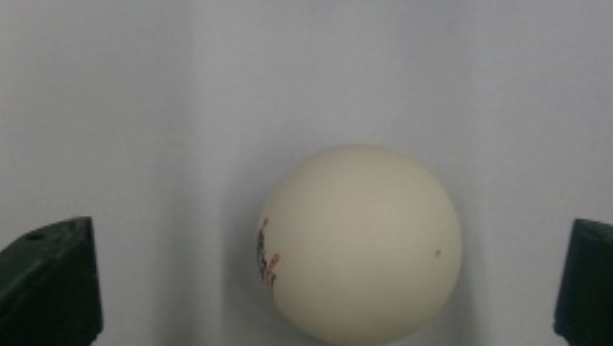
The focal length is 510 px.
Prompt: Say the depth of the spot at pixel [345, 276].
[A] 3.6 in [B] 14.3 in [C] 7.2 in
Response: [A] 3.6 in

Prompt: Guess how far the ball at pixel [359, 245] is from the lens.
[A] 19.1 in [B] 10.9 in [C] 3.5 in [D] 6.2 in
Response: [C] 3.5 in

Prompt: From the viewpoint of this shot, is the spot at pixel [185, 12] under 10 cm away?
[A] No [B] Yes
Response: [A] No

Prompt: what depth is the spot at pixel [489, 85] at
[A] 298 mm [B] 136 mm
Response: [B] 136 mm

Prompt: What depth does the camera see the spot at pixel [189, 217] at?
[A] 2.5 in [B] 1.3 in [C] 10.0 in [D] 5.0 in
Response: [D] 5.0 in

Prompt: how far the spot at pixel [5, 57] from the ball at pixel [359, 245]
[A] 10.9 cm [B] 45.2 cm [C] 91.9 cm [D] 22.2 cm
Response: [A] 10.9 cm

